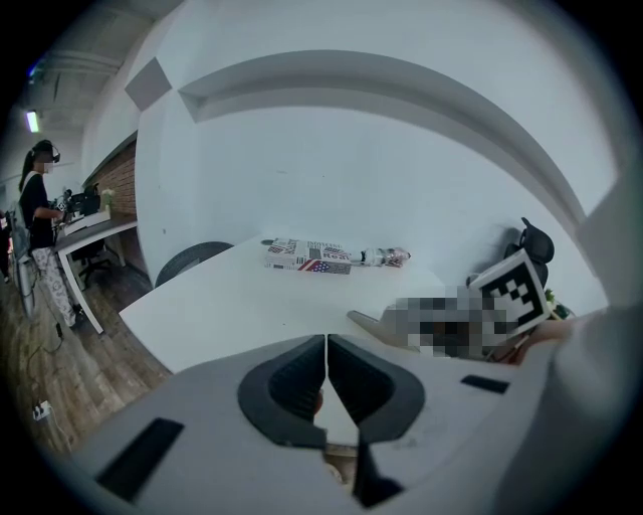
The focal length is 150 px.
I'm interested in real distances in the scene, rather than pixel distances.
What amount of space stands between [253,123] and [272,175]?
27.0cm

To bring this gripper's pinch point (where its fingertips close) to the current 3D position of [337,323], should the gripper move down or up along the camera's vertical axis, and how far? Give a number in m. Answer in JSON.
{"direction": "down", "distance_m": 0.072}

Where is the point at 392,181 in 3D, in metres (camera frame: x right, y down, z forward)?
(0.268, -0.293, 0.517)

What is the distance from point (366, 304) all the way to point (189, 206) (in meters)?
1.011

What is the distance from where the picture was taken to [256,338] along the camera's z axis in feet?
0.703

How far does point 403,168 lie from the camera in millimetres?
490

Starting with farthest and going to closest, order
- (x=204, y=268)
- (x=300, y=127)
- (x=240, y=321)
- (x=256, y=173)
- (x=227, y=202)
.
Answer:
1. (x=227, y=202)
2. (x=256, y=173)
3. (x=300, y=127)
4. (x=204, y=268)
5. (x=240, y=321)

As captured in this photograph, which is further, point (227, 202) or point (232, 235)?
point (232, 235)

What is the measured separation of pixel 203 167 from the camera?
60.4 cm

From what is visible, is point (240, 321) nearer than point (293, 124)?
Yes

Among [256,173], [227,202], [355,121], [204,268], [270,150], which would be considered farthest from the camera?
[227,202]

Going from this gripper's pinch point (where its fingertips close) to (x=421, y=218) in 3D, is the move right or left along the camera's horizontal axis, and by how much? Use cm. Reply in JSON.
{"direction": "right", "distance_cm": 39.7}

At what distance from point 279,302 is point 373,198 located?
19.72 inches

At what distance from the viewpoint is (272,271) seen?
1.348 ft

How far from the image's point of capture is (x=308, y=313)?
0.947 ft

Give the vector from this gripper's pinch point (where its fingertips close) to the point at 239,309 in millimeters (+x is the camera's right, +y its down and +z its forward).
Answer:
(-168, 46, 152)

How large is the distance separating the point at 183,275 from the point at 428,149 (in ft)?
2.992

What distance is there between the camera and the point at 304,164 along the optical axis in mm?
546

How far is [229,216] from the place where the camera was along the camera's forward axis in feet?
2.239

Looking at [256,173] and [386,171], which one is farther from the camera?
[256,173]

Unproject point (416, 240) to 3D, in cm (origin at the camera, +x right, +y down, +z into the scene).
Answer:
(40.0, -7.2, 58.4)

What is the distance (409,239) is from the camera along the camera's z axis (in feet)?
1.928

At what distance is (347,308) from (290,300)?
0.123 m

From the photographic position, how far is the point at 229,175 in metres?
0.605

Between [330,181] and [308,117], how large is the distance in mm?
283

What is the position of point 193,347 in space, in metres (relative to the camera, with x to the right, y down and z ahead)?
(-0.194, 0.135, 0.166)

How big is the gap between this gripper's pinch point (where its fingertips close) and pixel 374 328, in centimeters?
17.6
